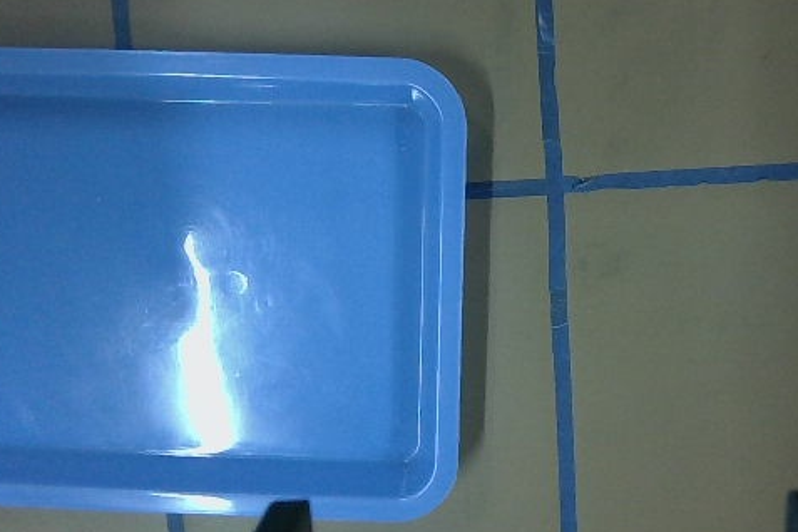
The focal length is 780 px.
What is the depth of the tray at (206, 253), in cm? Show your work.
Actual size ~ 26.3 cm
Opposite edges: (196, 511), (208, 55)
Apparent size = sqrt((208 - 196)**2 + (511 - 55)**2) = 456 px
Distance from the camera = focal length * actual size / apparent size = 780 * 26.3 / 456 = 45.0 cm
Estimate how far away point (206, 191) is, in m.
0.461
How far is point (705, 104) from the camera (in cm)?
44.9
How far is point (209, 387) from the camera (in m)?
0.477
